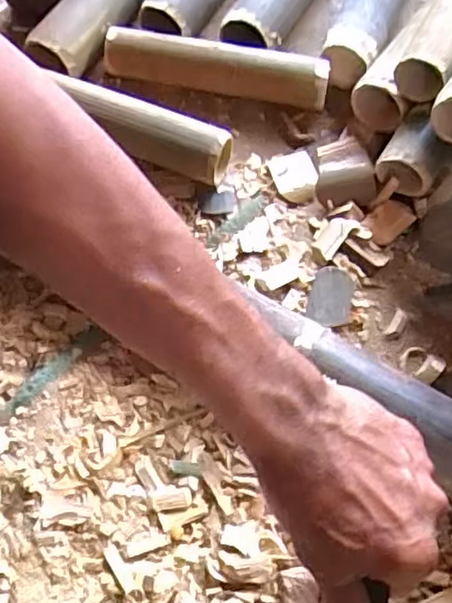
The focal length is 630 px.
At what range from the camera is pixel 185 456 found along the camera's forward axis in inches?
19.99

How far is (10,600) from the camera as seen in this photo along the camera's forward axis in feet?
1.540

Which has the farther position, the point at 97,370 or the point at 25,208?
the point at 97,370

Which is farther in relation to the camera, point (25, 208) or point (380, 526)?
point (380, 526)

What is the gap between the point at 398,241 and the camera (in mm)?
580

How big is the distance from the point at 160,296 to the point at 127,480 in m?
0.261

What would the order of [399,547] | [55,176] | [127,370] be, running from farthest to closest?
[127,370], [399,547], [55,176]

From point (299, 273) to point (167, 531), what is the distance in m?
0.247

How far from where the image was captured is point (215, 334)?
300mm

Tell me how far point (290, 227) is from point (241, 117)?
15.5 centimetres

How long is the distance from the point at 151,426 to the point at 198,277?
252 mm

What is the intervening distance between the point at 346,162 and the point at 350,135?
0.036 metres

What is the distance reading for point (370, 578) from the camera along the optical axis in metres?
0.322

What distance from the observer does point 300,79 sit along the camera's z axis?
61.9cm

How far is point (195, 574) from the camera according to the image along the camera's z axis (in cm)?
47.1

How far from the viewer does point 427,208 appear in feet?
1.912

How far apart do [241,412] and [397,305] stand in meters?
0.296

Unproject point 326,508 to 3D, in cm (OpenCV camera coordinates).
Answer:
(5.0, 10.3, 31.5)

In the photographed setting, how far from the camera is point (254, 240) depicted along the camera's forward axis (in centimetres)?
59.0

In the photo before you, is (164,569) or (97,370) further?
(97,370)

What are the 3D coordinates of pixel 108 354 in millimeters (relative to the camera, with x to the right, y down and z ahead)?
(-101, 45, 541)

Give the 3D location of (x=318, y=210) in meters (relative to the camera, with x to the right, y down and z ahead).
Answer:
(0.090, -0.089, 0.602)

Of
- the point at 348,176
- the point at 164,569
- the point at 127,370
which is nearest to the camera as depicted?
the point at 164,569
